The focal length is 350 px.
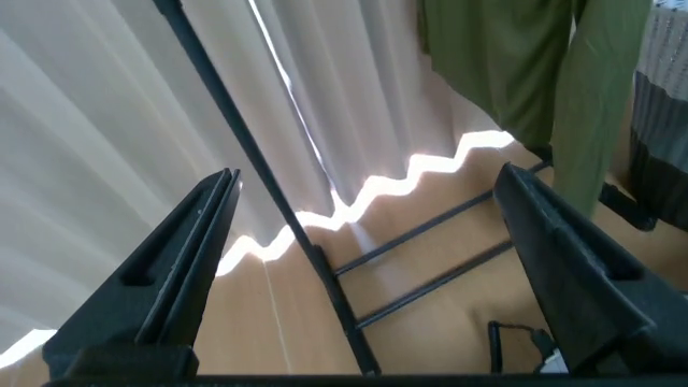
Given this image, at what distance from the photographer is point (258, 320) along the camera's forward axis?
821 millimetres

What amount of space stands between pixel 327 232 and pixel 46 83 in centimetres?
62.7

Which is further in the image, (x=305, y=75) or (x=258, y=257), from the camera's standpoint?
(x=258, y=257)

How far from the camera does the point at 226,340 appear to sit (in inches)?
31.88

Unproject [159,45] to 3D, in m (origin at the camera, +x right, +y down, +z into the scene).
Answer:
(-0.281, -0.229, 0.539)

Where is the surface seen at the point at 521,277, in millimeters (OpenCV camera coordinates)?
(380, 177, 733)

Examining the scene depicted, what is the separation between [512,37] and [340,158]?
0.433m

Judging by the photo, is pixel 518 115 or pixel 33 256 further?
pixel 33 256

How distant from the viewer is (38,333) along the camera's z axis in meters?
0.835

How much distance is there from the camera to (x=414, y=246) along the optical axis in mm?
846

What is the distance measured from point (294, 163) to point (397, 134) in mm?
244

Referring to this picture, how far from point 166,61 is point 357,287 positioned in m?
0.591

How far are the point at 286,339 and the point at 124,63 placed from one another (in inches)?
24.11

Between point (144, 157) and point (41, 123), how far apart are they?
0.152 meters

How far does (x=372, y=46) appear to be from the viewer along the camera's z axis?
653 mm

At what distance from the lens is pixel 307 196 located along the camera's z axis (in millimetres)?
825

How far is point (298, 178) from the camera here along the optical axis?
78.2 centimetres

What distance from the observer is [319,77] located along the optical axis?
2.157ft

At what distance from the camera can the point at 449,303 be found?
737 millimetres

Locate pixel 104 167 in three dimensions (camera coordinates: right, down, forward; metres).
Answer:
(-0.428, -0.048, 0.631)

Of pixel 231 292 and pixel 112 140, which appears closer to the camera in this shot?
pixel 112 140
